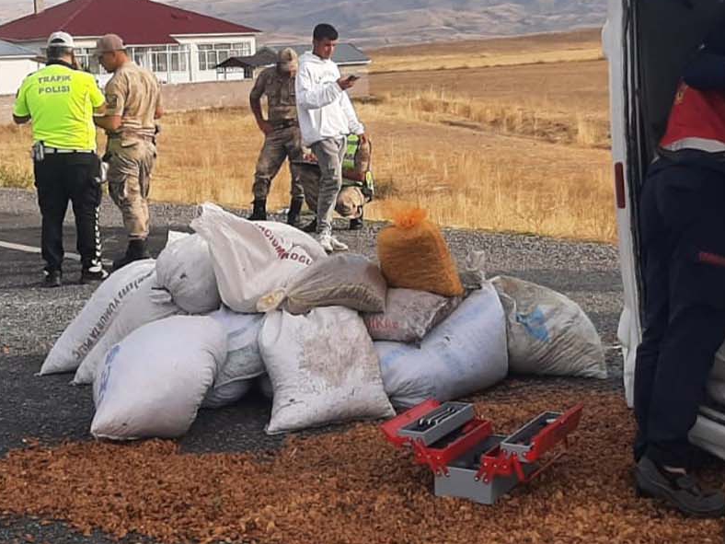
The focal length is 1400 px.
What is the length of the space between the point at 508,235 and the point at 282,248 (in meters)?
5.38

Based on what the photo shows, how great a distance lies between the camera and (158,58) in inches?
2762

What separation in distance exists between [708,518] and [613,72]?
146 cm

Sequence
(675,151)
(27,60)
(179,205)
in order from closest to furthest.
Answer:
(675,151)
(179,205)
(27,60)

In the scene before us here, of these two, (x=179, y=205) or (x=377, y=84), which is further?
(x=377, y=84)

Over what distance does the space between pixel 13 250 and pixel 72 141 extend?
7.14ft

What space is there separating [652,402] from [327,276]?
6.10 feet

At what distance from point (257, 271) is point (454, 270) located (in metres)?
0.85

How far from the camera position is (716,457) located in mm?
4620

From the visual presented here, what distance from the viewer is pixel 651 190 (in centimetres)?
426

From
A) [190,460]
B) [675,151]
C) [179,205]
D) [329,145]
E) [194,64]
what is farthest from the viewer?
[194,64]

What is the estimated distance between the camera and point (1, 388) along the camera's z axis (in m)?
6.43

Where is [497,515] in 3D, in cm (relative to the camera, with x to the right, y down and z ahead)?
(42, 75, 438)

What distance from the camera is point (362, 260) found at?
233 inches

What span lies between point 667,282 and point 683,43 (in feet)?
2.94

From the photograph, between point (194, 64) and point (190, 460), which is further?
point (194, 64)

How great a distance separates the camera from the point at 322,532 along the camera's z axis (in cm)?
433

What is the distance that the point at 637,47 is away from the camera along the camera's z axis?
4.55 meters

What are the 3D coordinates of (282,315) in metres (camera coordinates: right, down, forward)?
(-0.33, 0.18, 5.79)

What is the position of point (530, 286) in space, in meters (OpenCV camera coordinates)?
(0.77, 0.07, 6.42)

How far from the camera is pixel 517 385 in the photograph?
20.1ft

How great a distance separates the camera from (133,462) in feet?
16.9
